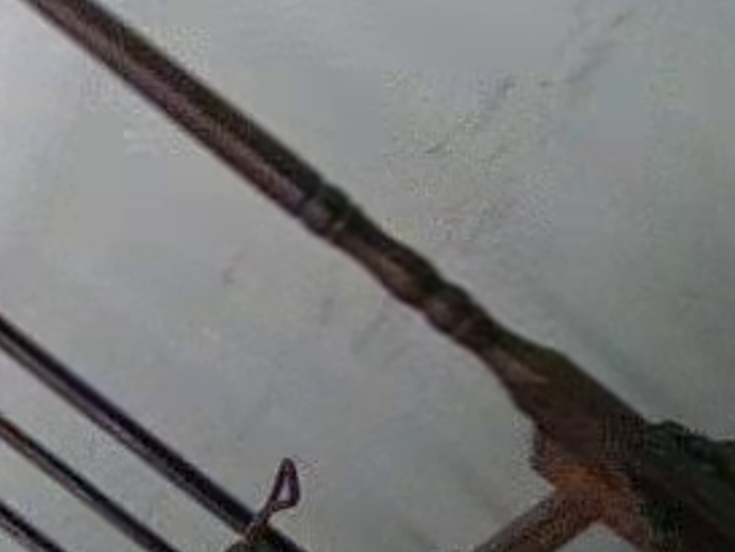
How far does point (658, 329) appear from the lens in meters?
0.387

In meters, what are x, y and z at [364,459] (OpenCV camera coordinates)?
(-0.002, 0.081, 0.469)

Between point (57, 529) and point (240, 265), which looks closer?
point (240, 265)

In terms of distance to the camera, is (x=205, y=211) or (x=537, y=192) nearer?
(x=537, y=192)

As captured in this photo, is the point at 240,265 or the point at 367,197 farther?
the point at 240,265

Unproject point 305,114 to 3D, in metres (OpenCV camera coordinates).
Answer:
(-0.023, -0.057, 0.386)

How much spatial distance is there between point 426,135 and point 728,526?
0.166m

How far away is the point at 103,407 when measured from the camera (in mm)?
315

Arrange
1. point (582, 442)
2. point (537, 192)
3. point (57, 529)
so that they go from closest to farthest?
point (582, 442) → point (537, 192) → point (57, 529)

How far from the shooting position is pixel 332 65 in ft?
1.221

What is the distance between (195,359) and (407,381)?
9.8cm

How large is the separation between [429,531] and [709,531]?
0.223 meters

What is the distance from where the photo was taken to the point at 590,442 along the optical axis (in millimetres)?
270

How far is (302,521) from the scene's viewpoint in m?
0.505

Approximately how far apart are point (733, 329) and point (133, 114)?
23.0 cm

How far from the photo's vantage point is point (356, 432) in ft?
1.517

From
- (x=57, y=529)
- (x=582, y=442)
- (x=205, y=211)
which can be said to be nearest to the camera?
(x=582, y=442)

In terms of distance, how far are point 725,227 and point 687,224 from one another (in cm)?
1.1

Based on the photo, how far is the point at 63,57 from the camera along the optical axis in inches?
15.98

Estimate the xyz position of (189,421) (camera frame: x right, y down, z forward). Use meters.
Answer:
(-0.084, 0.069, 0.494)

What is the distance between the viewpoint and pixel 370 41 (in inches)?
14.31

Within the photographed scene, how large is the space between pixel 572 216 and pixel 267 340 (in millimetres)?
142

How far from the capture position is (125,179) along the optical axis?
1.406 ft
